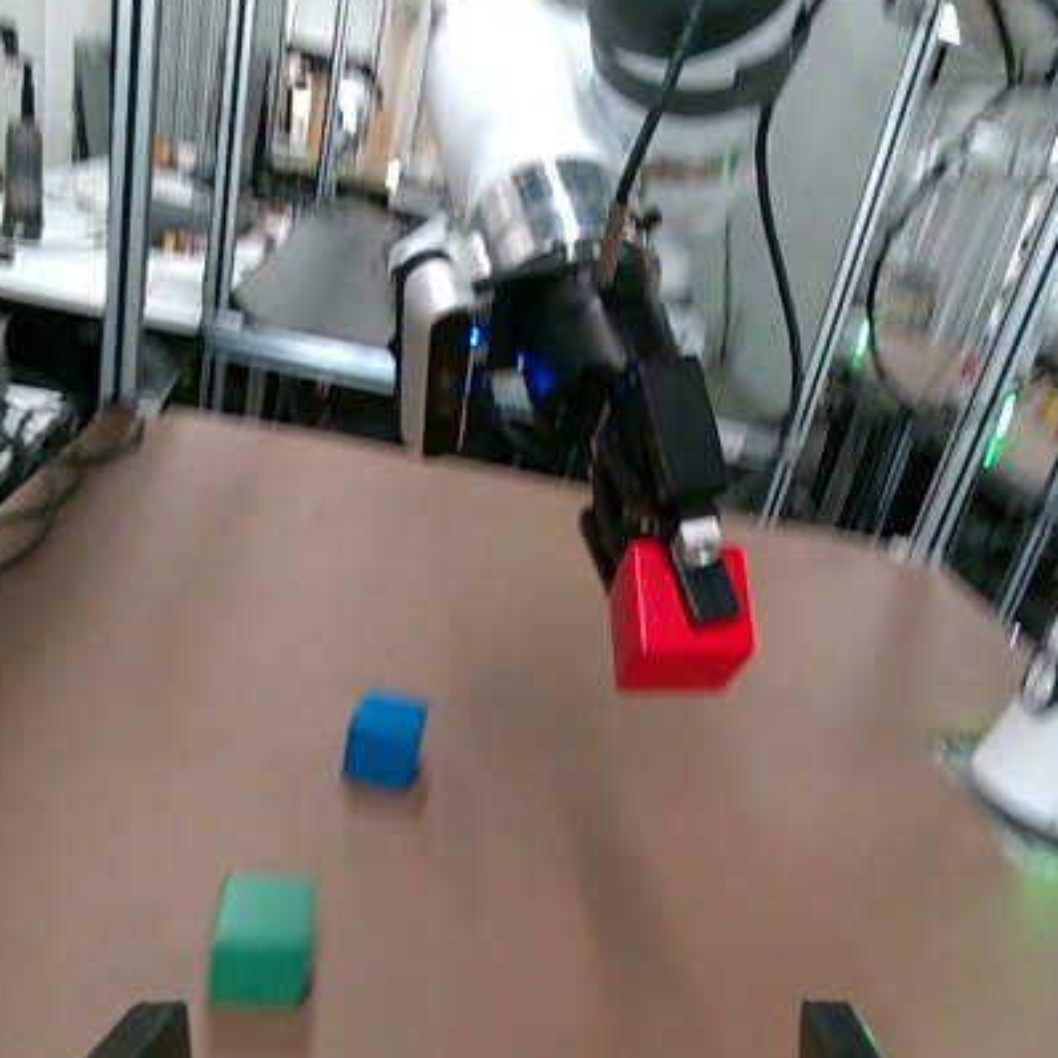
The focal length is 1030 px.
**need width of the blue block at column 386, row 729
Answer in centimeters.**
5 centimeters

**How much distance separates the camera from the red block at column 665, row 655? Answer in centimeters.**
48 centimeters

